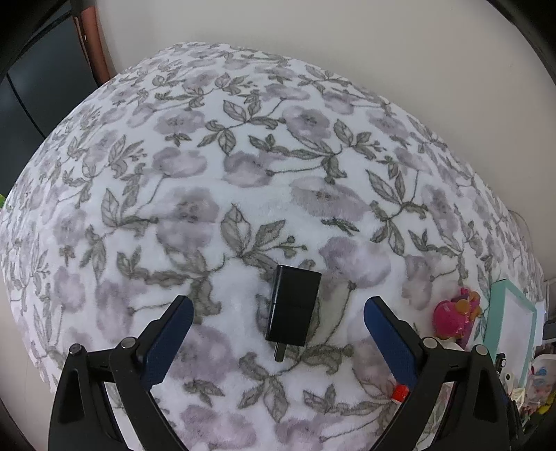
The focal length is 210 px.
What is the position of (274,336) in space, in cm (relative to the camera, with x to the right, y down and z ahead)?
(-0.2, 6.2, 12.5)

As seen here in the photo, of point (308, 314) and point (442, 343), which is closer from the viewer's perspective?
point (308, 314)

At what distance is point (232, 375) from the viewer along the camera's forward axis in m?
0.141

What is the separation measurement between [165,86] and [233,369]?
1.379 ft

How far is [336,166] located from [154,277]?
215 millimetres

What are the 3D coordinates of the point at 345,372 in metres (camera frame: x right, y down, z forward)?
(0.058, 0.114, 0.149)

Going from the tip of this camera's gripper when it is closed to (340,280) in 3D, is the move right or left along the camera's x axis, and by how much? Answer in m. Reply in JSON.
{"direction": "right", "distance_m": 0.055}

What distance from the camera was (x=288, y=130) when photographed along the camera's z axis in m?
0.234

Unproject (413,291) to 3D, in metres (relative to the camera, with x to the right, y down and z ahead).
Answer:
(0.137, 0.053, 0.178)

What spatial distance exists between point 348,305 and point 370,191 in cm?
12.3

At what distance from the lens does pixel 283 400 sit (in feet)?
0.448

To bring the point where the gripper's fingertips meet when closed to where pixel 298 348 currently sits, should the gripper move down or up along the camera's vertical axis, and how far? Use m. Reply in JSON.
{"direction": "down", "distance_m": 0.053}

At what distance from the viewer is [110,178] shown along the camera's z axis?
0.191m

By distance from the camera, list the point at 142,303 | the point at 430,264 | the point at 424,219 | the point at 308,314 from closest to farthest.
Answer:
the point at 308,314 → the point at 142,303 → the point at 430,264 → the point at 424,219

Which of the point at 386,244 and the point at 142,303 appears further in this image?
the point at 386,244

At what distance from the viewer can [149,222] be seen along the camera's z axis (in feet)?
0.582

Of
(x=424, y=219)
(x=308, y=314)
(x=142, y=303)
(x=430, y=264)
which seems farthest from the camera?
(x=424, y=219)

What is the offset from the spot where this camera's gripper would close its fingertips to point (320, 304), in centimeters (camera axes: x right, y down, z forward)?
(3.6, 2.0, 3.8)

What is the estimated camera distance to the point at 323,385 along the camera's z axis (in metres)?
0.144

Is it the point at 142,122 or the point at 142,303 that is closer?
the point at 142,303

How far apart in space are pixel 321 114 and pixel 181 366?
12.96 inches

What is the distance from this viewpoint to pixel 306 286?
135 millimetres

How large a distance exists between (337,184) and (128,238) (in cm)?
21.9

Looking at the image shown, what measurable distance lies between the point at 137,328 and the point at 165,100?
0.315 m

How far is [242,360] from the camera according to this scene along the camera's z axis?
14.6 centimetres

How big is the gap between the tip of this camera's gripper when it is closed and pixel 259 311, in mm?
41

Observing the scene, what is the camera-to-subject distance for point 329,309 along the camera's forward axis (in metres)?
0.167
